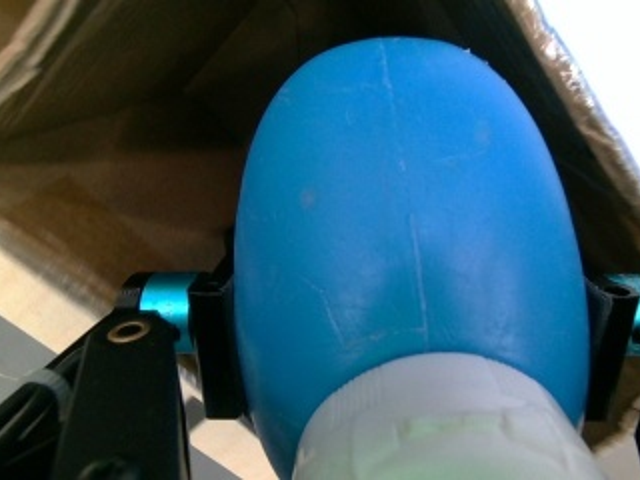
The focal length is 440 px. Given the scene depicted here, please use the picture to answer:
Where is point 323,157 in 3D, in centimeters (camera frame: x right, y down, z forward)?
(0.1, -1.4, 7.5)

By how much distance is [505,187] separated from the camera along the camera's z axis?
0.236 ft

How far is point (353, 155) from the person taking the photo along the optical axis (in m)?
0.07

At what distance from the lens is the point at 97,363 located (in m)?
0.07

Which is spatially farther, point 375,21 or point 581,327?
point 375,21

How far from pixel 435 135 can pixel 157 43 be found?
10.2cm

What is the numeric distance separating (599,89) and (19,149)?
0.26 m

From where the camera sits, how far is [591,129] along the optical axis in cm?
8.1

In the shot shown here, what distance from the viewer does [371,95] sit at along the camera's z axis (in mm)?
76

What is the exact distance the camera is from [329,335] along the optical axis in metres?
0.07

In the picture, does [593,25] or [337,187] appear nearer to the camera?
[337,187]

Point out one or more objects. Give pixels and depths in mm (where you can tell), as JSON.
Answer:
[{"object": "box", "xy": [81, 129]}, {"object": "blue bottle", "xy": [411, 231], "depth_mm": 70}]

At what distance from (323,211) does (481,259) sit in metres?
0.03

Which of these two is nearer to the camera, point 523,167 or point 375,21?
point 523,167

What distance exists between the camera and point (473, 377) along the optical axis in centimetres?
5.9

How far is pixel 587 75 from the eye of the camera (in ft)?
0.73

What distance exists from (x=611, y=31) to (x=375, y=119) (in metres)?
0.22

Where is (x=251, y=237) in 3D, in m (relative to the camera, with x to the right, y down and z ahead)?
(-0.012, -0.001, 0.080)
